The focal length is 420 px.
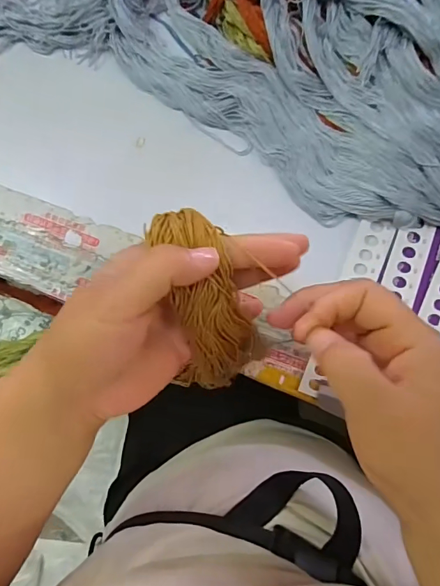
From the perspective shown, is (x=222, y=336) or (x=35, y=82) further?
(x=35, y=82)

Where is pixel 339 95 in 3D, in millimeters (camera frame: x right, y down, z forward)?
(102, -170, 370)

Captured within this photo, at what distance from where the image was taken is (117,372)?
0.21 meters

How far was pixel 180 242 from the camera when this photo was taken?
0.683 ft

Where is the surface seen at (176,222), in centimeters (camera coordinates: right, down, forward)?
(-2.3, -3.6, 21.2)

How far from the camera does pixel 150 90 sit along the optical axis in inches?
15.70

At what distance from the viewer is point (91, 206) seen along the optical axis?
0.40 meters

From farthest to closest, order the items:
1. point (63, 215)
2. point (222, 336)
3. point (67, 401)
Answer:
point (63, 215) → point (222, 336) → point (67, 401)

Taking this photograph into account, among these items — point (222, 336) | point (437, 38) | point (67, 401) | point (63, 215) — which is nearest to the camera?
point (67, 401)

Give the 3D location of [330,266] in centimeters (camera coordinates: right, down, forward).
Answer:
(9.6, -2.3, 37.2)

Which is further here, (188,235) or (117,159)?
(117,159)

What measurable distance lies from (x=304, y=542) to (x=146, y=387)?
17.5cm

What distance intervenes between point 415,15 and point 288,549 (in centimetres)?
41.5

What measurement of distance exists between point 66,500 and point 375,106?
101.9 centimetres

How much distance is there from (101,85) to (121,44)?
4.1 centimetres

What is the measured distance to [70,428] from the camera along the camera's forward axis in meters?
0.22

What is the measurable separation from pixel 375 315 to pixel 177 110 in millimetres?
284

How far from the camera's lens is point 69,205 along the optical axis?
1.306 ft

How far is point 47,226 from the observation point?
1.307ft

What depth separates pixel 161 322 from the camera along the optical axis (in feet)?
0.79

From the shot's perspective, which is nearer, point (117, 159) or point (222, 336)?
point (222, 336)

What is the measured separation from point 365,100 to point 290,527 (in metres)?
0.35

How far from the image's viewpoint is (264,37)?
0.38m
